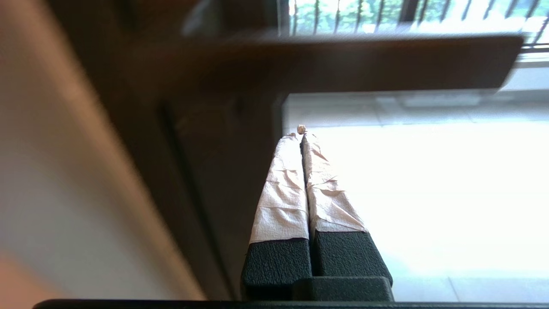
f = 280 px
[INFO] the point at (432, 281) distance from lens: 1.07 metres.
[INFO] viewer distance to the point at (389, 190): 1.39 metres.
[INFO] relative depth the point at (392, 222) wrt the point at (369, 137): -0.43 metres.
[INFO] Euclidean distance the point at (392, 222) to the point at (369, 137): 0.60 metres.
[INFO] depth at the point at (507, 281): 1.07 metres.
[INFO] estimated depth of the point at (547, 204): 1.30 metres.
